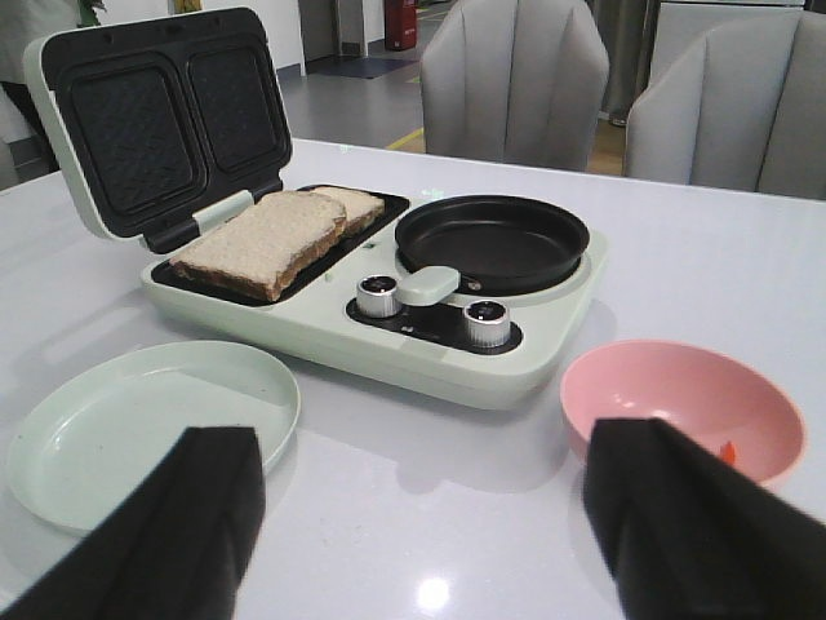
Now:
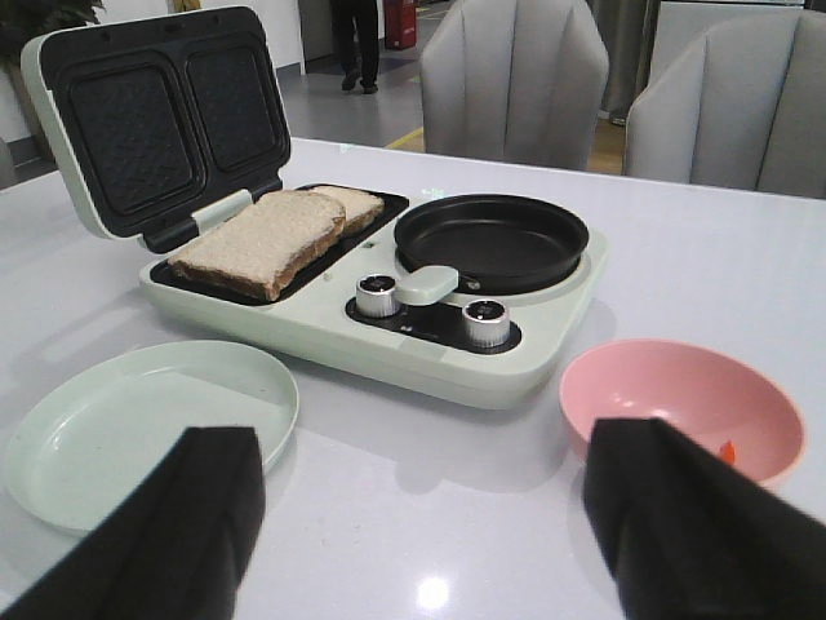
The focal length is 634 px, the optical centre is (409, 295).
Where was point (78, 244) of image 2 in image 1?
[79, 245]
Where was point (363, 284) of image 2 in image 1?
[364, 285]
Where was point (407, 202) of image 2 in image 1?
[407, 202]
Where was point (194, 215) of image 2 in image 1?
[195, 215]
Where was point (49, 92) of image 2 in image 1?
[51, 93]
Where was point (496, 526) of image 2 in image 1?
[496, 526]
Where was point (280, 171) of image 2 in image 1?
[281, 171]
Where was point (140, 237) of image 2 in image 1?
[141, 237]
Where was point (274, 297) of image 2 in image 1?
[275, 298]
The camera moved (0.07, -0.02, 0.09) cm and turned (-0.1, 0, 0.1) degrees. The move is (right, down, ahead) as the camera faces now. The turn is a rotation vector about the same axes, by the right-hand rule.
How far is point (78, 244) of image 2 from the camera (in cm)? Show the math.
Same point in image 1: (79, 245)
Lens distortion: small
Corrected for the turn = (79, 245) rotated by (0.1, 0, -0.1) degrees = (79, 244)
Disparity in x = 79 - 78 = 1 px, too small to triangulate
Depth ≈ 73.0 cm
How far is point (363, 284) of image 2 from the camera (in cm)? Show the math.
Same point in image 1: (364, 285)
Lens distortion: small
Corrected for the turn = (364, 285) rotated by (0.1, 0, -0.1) degrees = (364, 284)
Disparity in x = 364 - 363 = 1 px, too small to triangulate
Depth ≈ 46.2 cm
